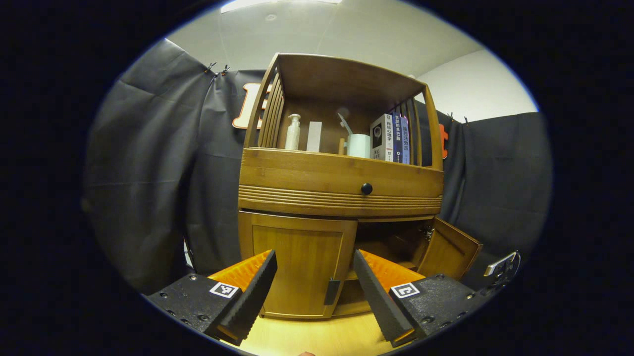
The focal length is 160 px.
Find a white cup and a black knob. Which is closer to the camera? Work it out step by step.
White cup: pixel (357, 144), depth ≈ 46.7 cm
Black knob: pixel (366, 188), depth ≈ 32.1 cm
Comparison: 32.1 < 46.7
Answer: black knob
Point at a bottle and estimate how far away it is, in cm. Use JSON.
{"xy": [293, 129], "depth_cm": 54.1}
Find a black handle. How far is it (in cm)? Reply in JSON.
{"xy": [333, 283], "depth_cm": 33.6}
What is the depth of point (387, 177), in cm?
33.4
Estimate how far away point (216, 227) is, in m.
0.70
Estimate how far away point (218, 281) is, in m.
0.07
